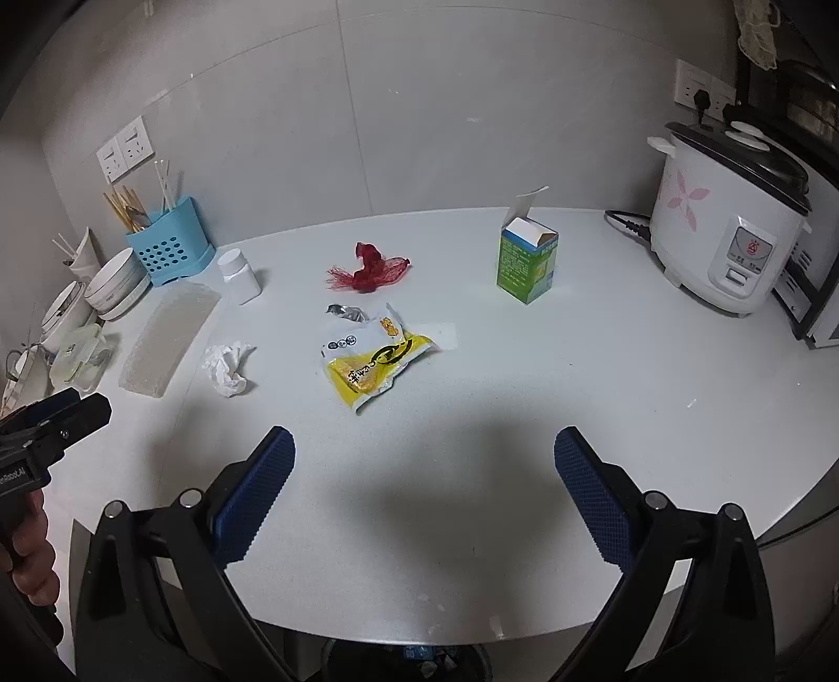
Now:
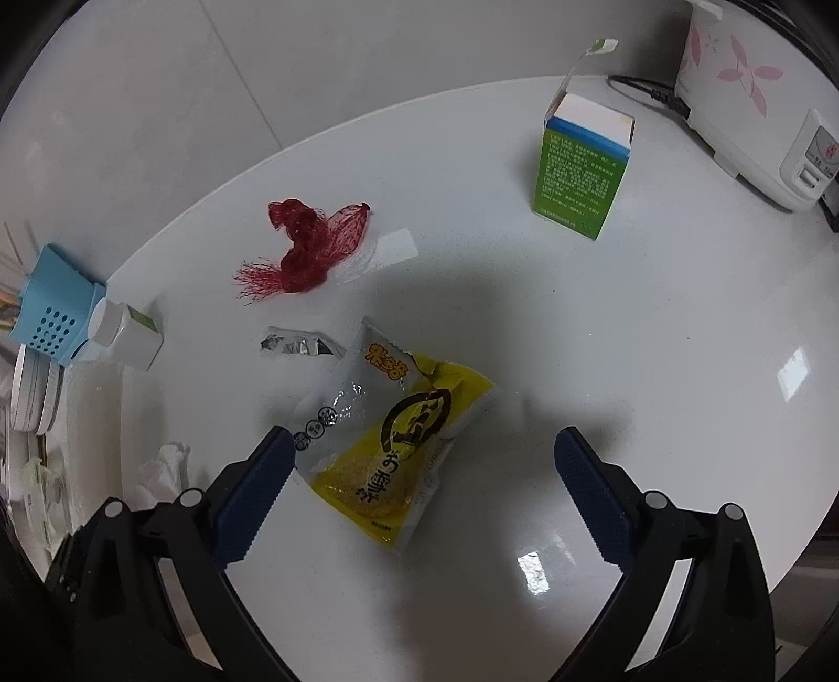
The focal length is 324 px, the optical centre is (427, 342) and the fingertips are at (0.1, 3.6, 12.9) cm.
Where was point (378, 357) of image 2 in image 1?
[386, 324]
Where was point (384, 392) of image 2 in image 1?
[382, 339]
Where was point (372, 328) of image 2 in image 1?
[390, 308]
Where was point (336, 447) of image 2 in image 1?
[348, 354]
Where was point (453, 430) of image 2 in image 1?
[406, 361]
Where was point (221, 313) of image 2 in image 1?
[309, 289]
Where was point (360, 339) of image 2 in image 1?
[381, 314]
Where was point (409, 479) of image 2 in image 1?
[377, 377]
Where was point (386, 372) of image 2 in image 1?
[387, 331]
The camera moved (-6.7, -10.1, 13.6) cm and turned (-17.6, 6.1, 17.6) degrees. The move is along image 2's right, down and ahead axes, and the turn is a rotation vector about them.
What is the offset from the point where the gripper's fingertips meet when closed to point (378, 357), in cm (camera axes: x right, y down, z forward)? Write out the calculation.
Match in image 1: (386, 324)
Lens distortion: small
Without the rotation = (386, 324) rotated by (17.6, -6.1, -17.6) degrees = (327, 240)
Disparity in y = 240 - 357 = -117 px
Pixels from centre = 240 - 342 = -102 px
Depth = (focal length * move down - pixels from centre * move ahead) / disparity = (324 * (-10.1) - (-102) * 13.6) / (-117) = (-3272.4 - (-1387.2)) / (-117) = -1885.2 / (-117) = 16.1 cm
Right of the camera = (x - centre x) * depth / focal length = (378 - 427) * 16.1 / 324 = -2.4 cm
Down from the camera = (y - centre y) * depth / focal length = (357 - 342) * 16.1 / 324 = 0.7 cm
From the fingertips = (right, down, depth) - fingertips = (-2.4, 0.7, 16.1) - (0.1, 3.6, 12.9) = (-2.5, -2.9, 3.2) cm
Would closing now pinch that exact spot? no
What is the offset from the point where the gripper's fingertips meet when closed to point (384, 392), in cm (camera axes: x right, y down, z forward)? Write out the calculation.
Match in image 1: (382, 339)
Lens distortion: small
Without the rotation = (382, 339) rotated by (17.6, -6.1, -17.6) degrees = (329, 257)
Disparity in y = 257 - 392 = -135 px
Pixels from centre = 257 - 342 = -85 px
Depth = (focal length * move down - pixels from centre * move ahead) / disparity = (324 * (-10.1) - (-85) * 13.6) / (-135) = (-3272.4 - (-1156)) / (-135) = -2116.4 / (-135) = 15.7 cm
Right of the camera = (x - centre x) * depth / focal length = (384 - 427) * 15.7 / 324 = -2.1 cm
Down from the camera = (y - centre y) * depth / focal length = (392 - 342) * 15.7 / 324 = 2.4 cm
From the fingertips = (right, down, depth) - fingertips = (-2.1, 2.4, 15.7) - (0.1, 3.6, 12.9) = (-2.2, -1.2, 2.8) cm
Would closing now pinch that exact spot? no
